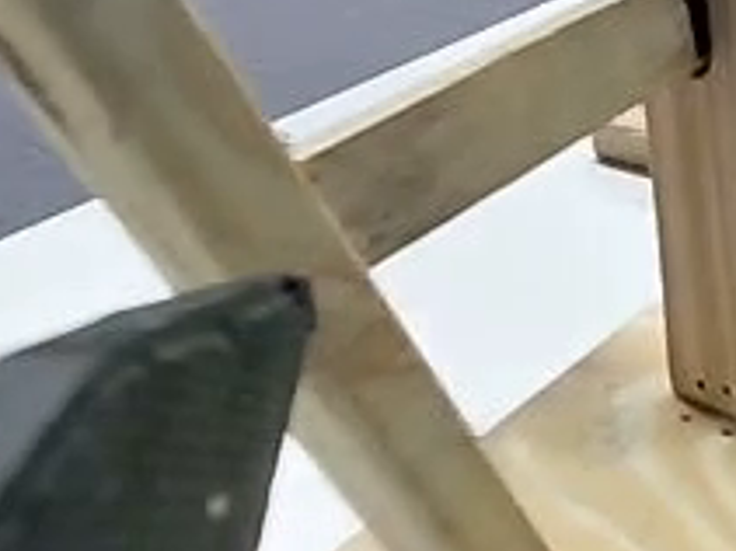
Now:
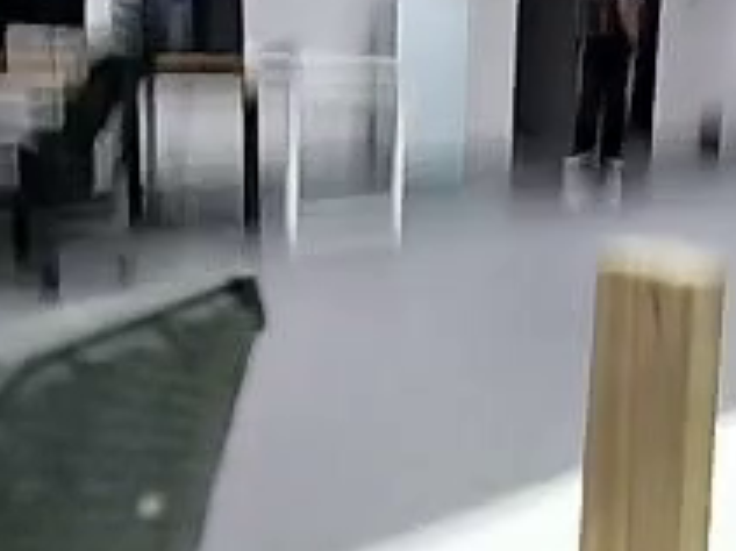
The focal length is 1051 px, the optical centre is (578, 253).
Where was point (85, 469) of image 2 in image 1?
on the gripper
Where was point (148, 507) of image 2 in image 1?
on the gripper
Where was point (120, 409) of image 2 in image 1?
on the gripper
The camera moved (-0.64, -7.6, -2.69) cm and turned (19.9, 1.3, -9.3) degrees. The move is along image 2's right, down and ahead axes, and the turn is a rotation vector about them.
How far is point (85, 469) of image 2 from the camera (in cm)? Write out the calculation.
Match in image 1: it moves with the camera, so can't triangulate
Estimated depth ~ 6.8 cm
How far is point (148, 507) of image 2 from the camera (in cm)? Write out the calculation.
Match in image 1: it moves with the camera, so can't triangulate
Estimated depth ~ 7.6 cm
